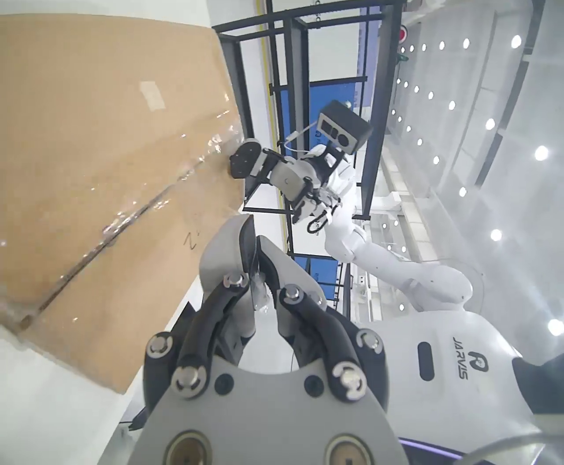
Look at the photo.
How far from the camera would you say the surface at (x=135, y=345) is? Answer in inches. Digits only.
6.8
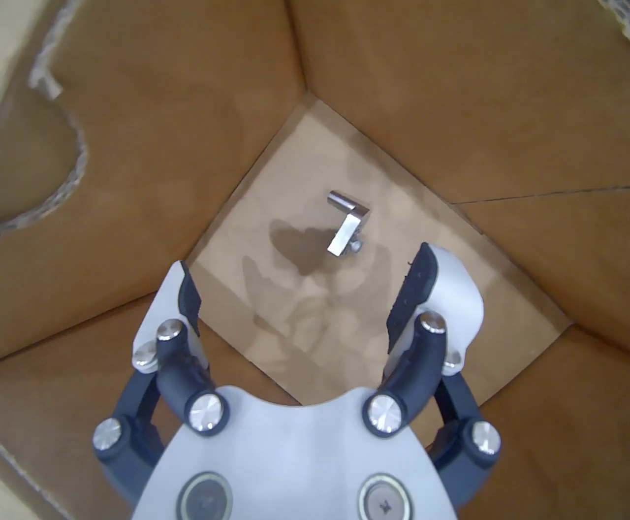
How far from the camera would you say the surface at (x=89, y=484) is? Answer in inches. Digits only.
3.7
